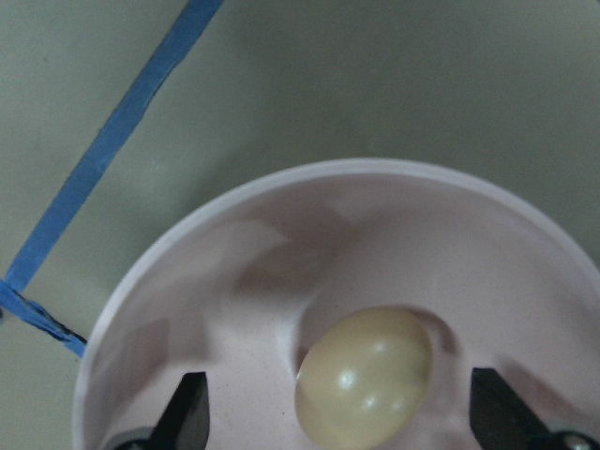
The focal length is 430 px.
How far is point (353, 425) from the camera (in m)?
0.151
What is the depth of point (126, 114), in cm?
16.6
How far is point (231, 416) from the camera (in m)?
0.171
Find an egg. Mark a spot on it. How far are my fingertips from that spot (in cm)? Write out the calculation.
Where the fingertips would meet: at (336, 382), depth ≈ 16.0 cm
Egg: at (366, 374), depth ≈ 15.0 cm
Forward = object depth - fingertip depth = 15.0 - 16.0 = -1.0 cm
Right of the fingertips ≈ 0.9 cm
Down from the fingertips ≈ -0.7 cm
Distance = sqrt(forward^2 + right^2 + down^2) = sqrt((-1.0)^2 + 0.9^2 + (-0.7)^2) = 1.5 cm
